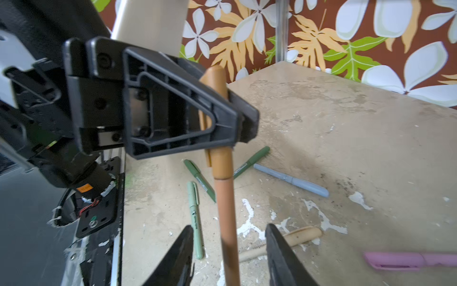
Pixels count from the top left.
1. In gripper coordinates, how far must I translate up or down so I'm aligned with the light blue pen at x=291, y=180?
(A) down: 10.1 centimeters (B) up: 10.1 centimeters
(A) down: 10.1 centimeters
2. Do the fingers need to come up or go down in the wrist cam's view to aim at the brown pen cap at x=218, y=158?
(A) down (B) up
(B) up
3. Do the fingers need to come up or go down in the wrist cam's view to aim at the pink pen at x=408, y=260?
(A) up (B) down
(B) down
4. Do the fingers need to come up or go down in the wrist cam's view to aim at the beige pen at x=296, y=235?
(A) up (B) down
(B) down
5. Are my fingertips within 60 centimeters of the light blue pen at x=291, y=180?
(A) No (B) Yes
(B) Yes
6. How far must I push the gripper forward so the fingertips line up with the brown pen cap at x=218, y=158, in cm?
1.4 centimeters.
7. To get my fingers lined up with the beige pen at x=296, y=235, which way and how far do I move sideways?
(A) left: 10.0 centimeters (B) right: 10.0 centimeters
(B) right: 10.0 centimeters
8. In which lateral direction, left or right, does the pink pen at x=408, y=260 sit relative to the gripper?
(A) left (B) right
(B) right
